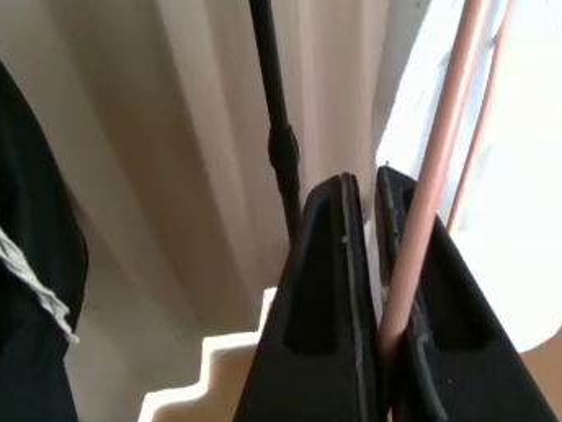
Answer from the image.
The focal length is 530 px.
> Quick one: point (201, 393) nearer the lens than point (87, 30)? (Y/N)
N.
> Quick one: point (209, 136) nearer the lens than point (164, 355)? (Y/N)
Y.
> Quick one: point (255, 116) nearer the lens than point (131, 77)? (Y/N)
N.
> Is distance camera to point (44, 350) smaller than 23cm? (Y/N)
N.
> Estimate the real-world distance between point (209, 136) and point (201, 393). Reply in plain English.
Just about 70.7cm.
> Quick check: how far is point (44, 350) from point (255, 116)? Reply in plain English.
The distance is about 53.7cm.
